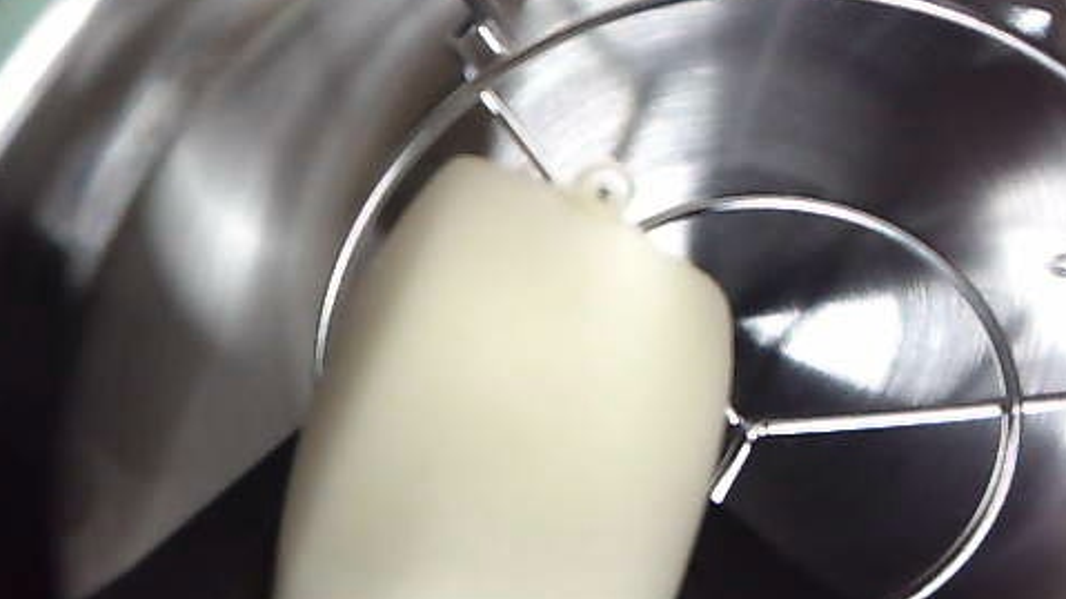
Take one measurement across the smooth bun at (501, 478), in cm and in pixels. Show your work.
True size ~ 3.4 cm
Endpoints: (309, 418), (696, 539)
Apparent size = sqrt((696 - 309)**2 + (539 - 418)**2) = 405 px
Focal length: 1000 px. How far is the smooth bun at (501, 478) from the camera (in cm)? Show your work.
Distance = focal length * true size / apparent size = 1000 * 3.4 / 405 = 8.4 cm
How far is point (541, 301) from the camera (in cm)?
8.4
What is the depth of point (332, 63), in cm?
12.4
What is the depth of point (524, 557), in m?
0.079
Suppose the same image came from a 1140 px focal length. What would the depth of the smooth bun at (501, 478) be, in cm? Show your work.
Distance = focal length * true size / apparent size = 1140 * 3.4 / 405 = 9.6 cm
